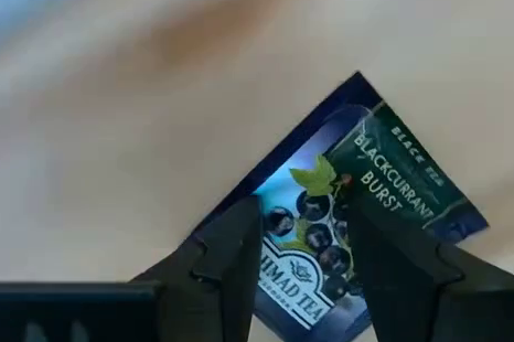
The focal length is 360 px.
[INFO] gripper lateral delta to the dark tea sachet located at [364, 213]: Right: 1.2 cm
